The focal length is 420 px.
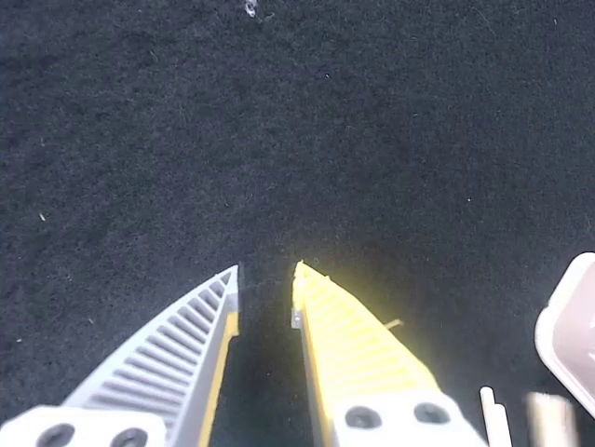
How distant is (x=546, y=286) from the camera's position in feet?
0.756

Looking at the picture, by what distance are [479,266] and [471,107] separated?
0.085 meters

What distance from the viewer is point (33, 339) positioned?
0.475ft

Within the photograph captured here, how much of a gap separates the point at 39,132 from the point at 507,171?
221mm

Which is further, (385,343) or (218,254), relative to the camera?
(218,254)

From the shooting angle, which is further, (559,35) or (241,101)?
(559,35)

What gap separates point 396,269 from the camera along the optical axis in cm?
19.8

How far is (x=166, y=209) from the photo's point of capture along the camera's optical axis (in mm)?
166

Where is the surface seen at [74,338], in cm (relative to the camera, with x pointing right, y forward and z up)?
(-7.9, 14.9, -4.1)

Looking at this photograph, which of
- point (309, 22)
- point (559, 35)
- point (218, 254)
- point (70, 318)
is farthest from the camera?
point (559, 35)

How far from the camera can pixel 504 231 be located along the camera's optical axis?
0.225 m

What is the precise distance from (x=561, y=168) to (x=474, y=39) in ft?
0.290

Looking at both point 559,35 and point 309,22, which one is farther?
point 559,35

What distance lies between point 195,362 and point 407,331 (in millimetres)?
125

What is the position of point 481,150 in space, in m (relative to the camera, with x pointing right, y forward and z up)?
(0.097, 0.227, 0.039)

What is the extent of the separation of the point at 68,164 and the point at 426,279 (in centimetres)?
16.2

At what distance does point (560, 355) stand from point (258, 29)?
21.9 cm

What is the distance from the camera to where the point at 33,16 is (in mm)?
158

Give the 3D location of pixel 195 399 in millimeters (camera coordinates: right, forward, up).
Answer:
(-22, 90, -37)

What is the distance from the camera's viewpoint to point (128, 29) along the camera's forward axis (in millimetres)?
170

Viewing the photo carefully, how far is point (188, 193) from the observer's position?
17.0cm

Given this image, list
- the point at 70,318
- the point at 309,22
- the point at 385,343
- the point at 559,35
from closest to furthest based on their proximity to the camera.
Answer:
the point at 385,343 → the point at 70,318 → the point at 309,22 → the point at 559,35

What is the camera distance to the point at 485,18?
242 millimetres
